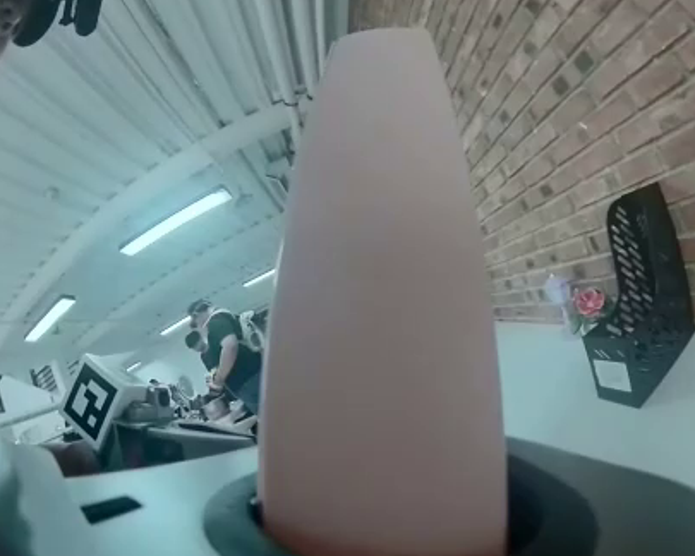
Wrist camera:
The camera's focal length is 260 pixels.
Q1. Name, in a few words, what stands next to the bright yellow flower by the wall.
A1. The flower is pink, beside a black perforated holder.

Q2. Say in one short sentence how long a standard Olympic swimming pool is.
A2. A standard Olympic swimming pool is 50 metres long.

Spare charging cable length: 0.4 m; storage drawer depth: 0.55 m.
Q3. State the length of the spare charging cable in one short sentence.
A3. The spare charging cable is 0.4 m long.

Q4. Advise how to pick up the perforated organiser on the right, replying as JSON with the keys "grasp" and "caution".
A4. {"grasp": "Pinch one of its thin upright walls near the top edge and lift slowly", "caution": "Avoid knocking the flower beside it"}

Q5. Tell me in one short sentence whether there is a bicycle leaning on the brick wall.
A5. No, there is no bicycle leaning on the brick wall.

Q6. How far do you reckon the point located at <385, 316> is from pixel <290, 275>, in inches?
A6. 1.1 inches.

